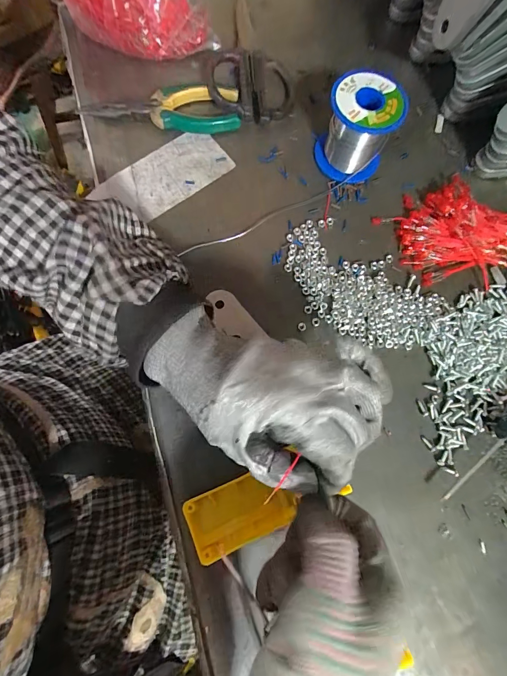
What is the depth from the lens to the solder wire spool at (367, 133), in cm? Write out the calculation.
Opposite edges: (378, 72), (345, 183)
Real span across the line of sight ~ 10.6 cm
Span in the image = sqrt((378 - 345)**2 + (183 - 72)**2) = 116 px
Focal length ~ 340 px
Depth = focal length * real span / span in the image = 340 * 10.6 / 116 = 31.1 cm
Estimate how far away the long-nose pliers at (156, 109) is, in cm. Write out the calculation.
Opposite edges: (79, 114), (237, 114)
Real span across the line of sight ~ 15.5 cm
Span in the image = 237 - 79 = 158 px
Depth = focal length * real span / span in the image = 340 * 15.5 / 158 = 33.4 cm
